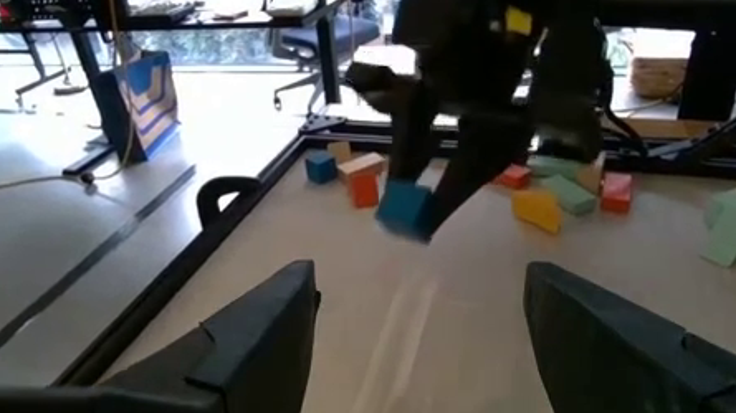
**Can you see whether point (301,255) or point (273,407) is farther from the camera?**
Point (301,255).

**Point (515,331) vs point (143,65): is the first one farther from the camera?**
No.

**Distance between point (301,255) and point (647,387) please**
Approximately 52.0 centimeters.

